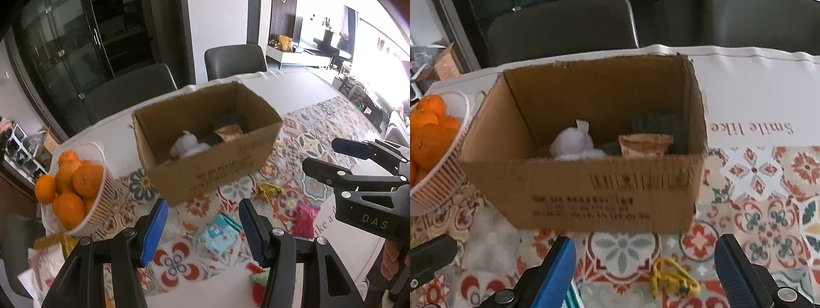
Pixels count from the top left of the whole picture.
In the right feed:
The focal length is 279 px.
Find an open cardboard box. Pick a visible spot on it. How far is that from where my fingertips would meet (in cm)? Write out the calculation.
Where the fingertips would meet: at (646, 244), depth: about 12.9 cm
Open cardboard box: at (595, 187), depth: about 24.1 cm
Forward = object depth - fingertip depth = 24.1 - 12.9 = 11.2 cm
Right of the fingertips: about -4.4 cm
Down from the fingertips: about -2.0 cm
Straight-line distance = sqrt(forward^2 + right^2 + down^2) = sqrt(11.2^2 + (-4.4)^2 + (-2.0)^2) = 12.2 cm
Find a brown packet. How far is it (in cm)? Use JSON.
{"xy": [645, 144], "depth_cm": 32.7}
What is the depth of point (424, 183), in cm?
31.0
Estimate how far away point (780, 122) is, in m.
0.43
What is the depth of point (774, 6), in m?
0.57
